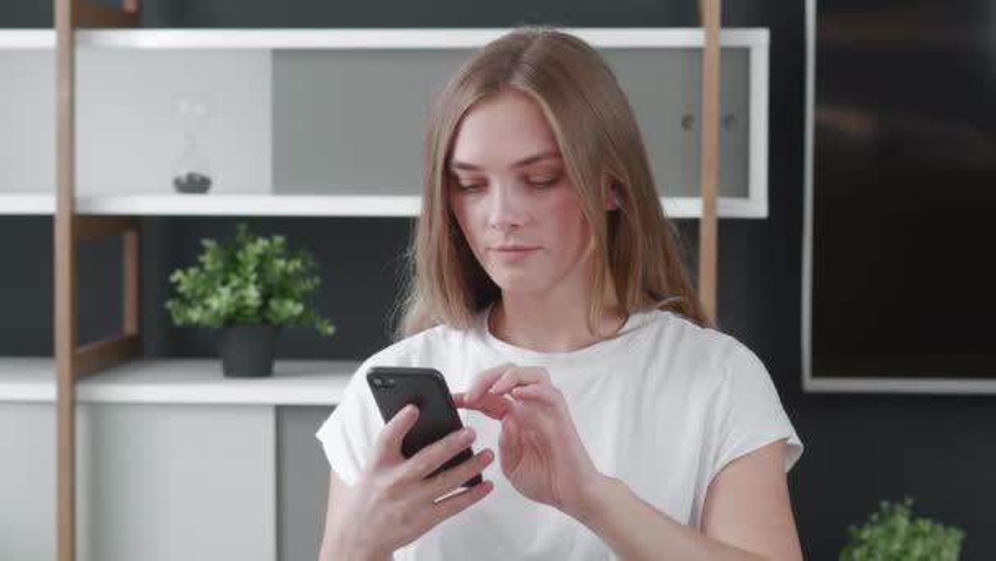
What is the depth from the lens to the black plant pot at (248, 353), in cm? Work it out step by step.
Edge pixels: (219, 349), (276, 349)
Actual size across the line of sight: about 11.3 cm
Size in the image = 276 - 219 = 57 px
Focal length: about 1600 px
Depth = focal length * actual size / size in the image = 1600 * 11.3 / 57 = 317.2 cm
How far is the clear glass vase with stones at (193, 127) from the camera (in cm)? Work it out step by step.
Edge pixels: (192, 94), (192, 194)
Actual size across the line of sight: about 21.0 cm
Size in the image = 194 - 94 = 100 px
Depth = focal length * actual size / size in the image = 1600 * 21.0 / 100 = 336.0 cm
